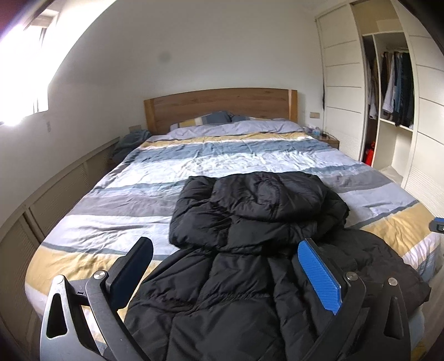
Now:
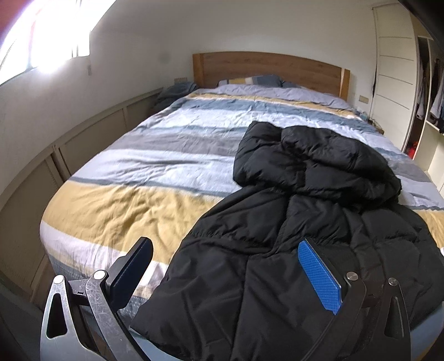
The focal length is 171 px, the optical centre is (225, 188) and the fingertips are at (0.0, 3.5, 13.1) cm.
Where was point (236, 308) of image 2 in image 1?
[163, 352]
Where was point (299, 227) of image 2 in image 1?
[216, 287]
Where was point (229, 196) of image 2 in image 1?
[165, 259]
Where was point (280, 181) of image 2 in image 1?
[203, 243]
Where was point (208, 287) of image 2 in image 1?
[144, 338]
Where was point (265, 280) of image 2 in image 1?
[186, 333]
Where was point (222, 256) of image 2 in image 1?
[154, 315]
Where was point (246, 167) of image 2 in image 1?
[176, 233]
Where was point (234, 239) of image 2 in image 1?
[164, 300]
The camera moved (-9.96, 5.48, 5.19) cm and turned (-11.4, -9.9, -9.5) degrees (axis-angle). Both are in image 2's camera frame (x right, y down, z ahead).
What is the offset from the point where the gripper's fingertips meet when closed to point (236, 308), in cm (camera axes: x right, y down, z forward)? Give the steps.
Same point in image 1: (163, 352)
Lens distortion: too large to triangulate
Depth ≈ 14.2 cm
Right of the camera ≈ 1.1 cm
Down from the camera ≈ 12.1 cm
From the fingertips = (right, down, depth) - fingertips = (1.1, 12.1, 14.2) - (0.0, 3.5, 13.1) = (1.1, 8.6, 1.1) cm
Is that point where the fingertips would close? no
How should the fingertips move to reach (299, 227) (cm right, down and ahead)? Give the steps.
Same point in image 1: (216, 287)
Lens distortion: too large to triangulate
Depth ≈ 22.7 cm
Right of the camera ≈ 10.8 cm
Down from the camera ≈ 5.6 cm
From the fingertips = (right, down, depth) - fingertips = (10.8, 5.6, 22.7) - (0.0, 3.5, 13.1) = (10.8, 2.1, 9.6) cm
Is that point where the fingertips would close? no
